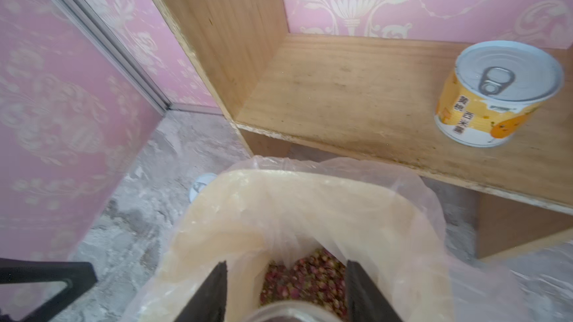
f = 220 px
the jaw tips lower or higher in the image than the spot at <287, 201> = lower
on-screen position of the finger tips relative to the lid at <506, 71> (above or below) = below
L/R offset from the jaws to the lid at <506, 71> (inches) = right: 8
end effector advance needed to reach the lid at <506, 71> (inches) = 6
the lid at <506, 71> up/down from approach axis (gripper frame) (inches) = up: 2
